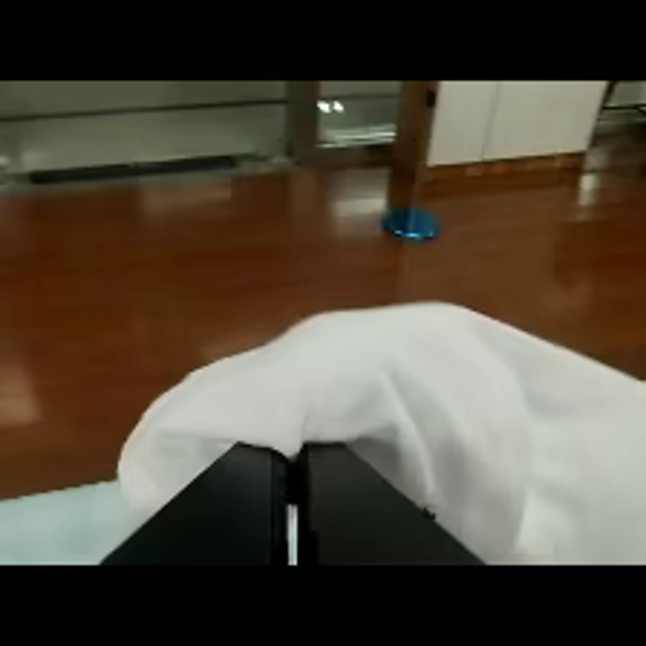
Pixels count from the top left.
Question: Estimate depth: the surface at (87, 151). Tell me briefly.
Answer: About 1.36m.

